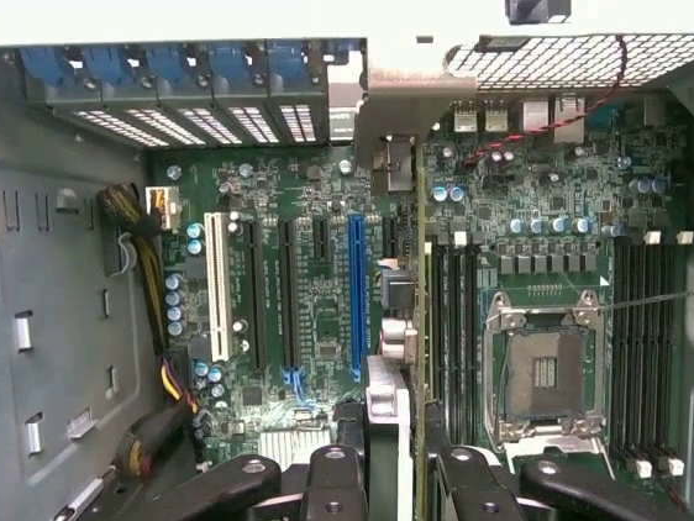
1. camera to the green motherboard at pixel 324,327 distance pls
Depth: 0.295 m.
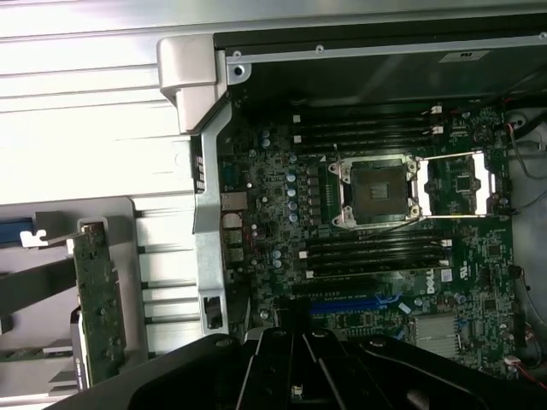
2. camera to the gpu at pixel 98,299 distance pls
Depth: 0.310 m.
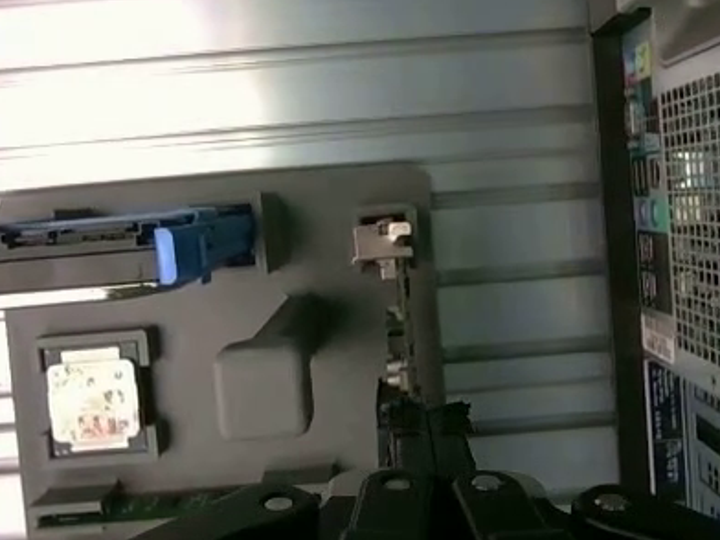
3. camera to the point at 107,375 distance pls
Depth: 0.360 m.
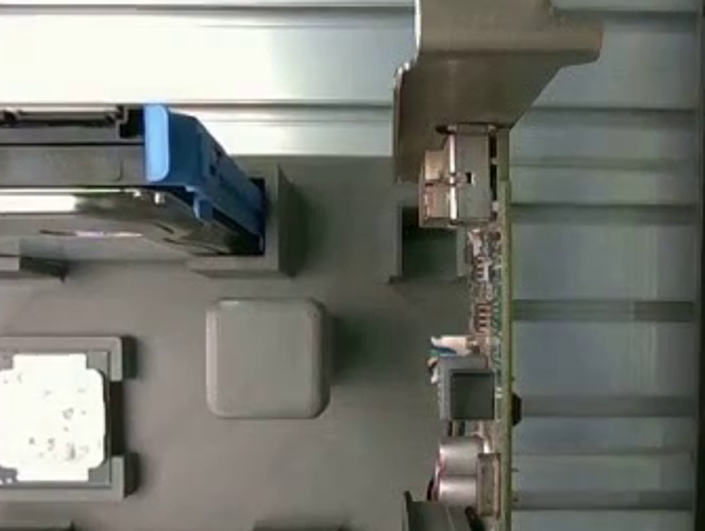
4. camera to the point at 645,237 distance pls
Depth: 0.338 m.
